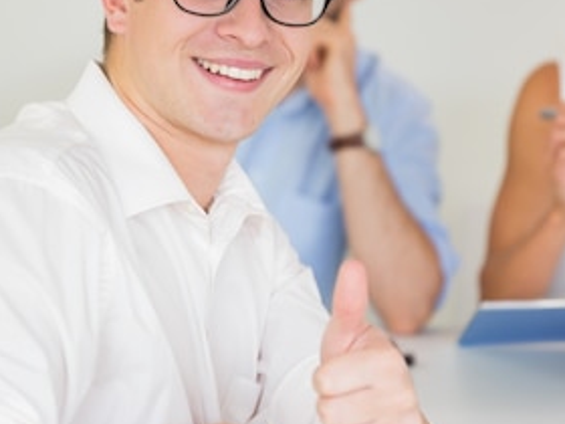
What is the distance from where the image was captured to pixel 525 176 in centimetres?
273

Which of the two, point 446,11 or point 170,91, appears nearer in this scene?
point 170,91

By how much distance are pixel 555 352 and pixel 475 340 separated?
150 millimetres

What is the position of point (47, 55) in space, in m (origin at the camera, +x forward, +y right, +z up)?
(3.74, -0.59, 0.39)

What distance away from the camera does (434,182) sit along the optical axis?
9.56ft

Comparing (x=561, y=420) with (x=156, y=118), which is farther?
(x=561, y=420)

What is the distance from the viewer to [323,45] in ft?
9.23

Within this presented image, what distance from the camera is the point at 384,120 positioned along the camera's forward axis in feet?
9.66

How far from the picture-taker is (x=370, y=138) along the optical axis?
11.8ft

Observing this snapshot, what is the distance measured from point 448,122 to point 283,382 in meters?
2.41

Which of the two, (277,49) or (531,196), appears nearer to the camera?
(277,49)

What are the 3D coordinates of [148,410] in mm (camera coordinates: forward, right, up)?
(1311, -118, -174)

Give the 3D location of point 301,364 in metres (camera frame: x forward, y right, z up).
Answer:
(1.51, 0.02, -0.15)

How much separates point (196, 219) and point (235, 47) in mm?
171

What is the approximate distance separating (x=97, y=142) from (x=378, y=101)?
162 centimetres

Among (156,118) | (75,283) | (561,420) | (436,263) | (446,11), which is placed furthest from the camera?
(446,11)

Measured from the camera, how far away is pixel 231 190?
149 centimetres

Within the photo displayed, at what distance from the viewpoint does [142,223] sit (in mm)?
1375

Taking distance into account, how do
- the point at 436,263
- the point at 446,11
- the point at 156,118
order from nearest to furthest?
the point at 156,118 → the point at 436,263 → the point at 446,11

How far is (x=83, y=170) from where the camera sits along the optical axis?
1281mm

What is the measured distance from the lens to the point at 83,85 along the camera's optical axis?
1.41m

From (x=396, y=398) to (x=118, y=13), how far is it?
480 mm

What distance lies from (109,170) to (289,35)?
21 cm
